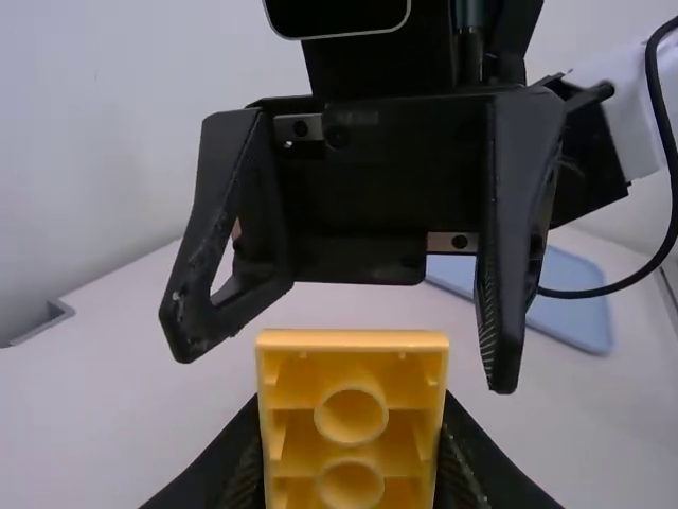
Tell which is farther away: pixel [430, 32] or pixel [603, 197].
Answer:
pixel [603, 197]
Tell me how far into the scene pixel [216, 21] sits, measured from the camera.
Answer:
about 19.2 inches
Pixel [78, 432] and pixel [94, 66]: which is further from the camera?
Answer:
pixel [94, 66]
